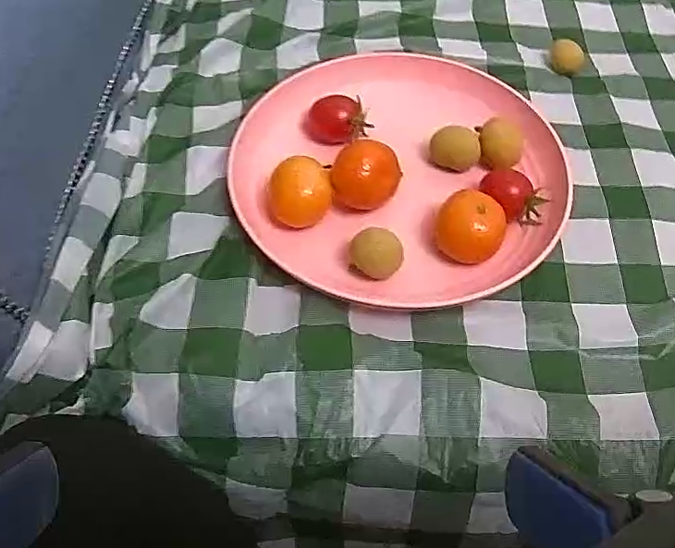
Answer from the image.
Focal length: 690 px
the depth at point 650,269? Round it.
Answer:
38 cm.
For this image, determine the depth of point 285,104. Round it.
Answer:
43 cm.
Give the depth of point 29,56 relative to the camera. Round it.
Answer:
33 cm.
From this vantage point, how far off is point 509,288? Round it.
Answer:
37 cm.
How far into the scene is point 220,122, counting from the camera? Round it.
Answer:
45 cm.
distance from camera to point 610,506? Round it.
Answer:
10 cm.
